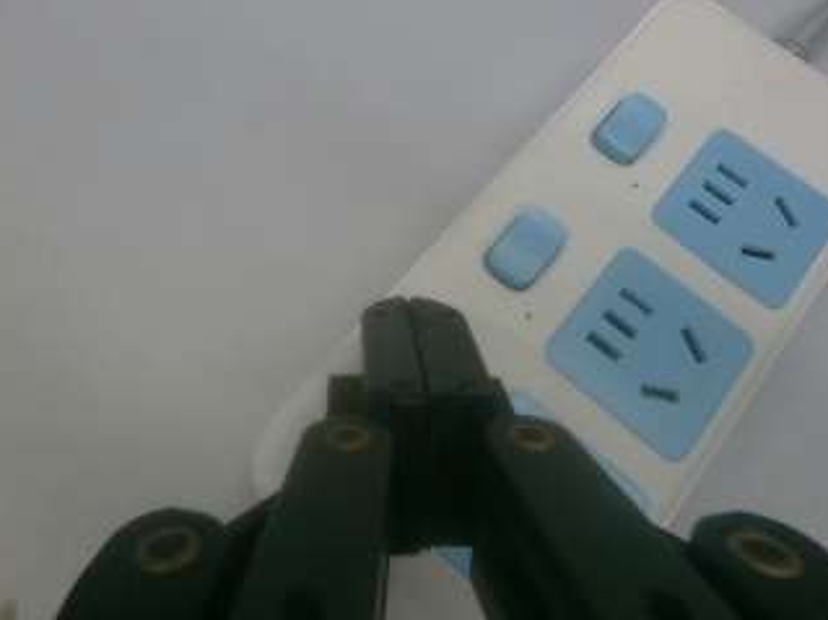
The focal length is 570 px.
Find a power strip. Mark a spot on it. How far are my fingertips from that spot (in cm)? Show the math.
Where the fingertips would meet: pixel (401, 341), depth ≈ 11.2 cm
Power strip: pixel (634, 260), depth ≈ 12.2 cm
Forward = object depth − fingertip depth = 12.2 − 11.2 = 1.0 cm
Right of the fingertips ≈ 5.2 cm
Down from the fingertips ≈ -1.7 cm
Distance = √(forward² + right² + down²) = √(1.0² + 5.2² + (-1.7)²) = 5.6 cm
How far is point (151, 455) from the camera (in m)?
0.133
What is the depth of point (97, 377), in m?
0.138
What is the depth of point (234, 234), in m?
0.151
